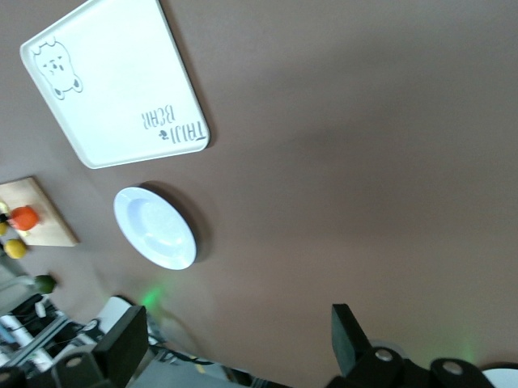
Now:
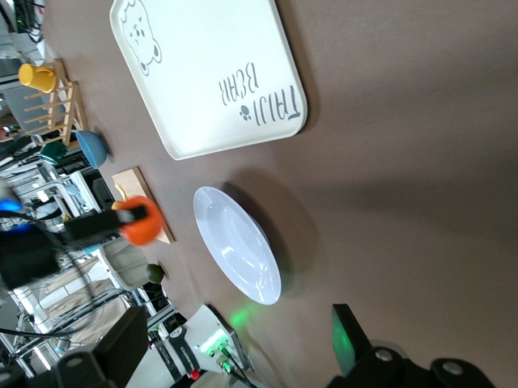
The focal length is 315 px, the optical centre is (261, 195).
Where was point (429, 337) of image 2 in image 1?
[286, 256]
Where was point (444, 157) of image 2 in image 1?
[281, 160]
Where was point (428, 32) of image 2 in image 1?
[268, 105]
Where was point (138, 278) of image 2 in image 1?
[7, 302]
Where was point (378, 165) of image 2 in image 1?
[251, 165]
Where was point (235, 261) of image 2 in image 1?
[154, 243]
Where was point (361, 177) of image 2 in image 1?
[243, 172]
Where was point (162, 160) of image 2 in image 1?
[70, 169]
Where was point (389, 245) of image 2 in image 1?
[261, 208]
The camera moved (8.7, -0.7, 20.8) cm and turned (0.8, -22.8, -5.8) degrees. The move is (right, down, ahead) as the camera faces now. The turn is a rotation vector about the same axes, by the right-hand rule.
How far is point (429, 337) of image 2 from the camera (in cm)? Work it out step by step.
Match in image 1: (286, 256)
Lens distortion: small
Corrected for the turn = (286, 256) rotated by (-0.8, 22.8, 5.8) degrees = (416, 277)
Parallax in y = 277 - 337 = -60 px
Pixels from centre = 277 - 195 = 82 px
Depth = (focal length · move down - pixels from centre · move ahead) / parallax = (315 · (-0.7) - 82 · 20.8) / (-60) = (-220.5 - 1705.6) / (-60) = -1926.1 / (-60) = 32.1 cm
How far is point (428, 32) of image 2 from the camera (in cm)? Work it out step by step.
Match in image 1: (268, 105)
Lens distortion: small
Corrected for the turn = (268, 105) rotated by (-0.8, 22.8, 5.8) degrees = (411, 109)
Parallax in y = 109 - 32 = 77 px
Pixels from centre = 109 - 195 = -86 px
Depth = (focal length · move down - pixels from centre · move ahead) / parallax = (315 · (-0.7) - (-86) · 20.8) / 77 = (-220.5 - (-1788.8)) / 77 = 1568.3 / 77 = 20.4 cm
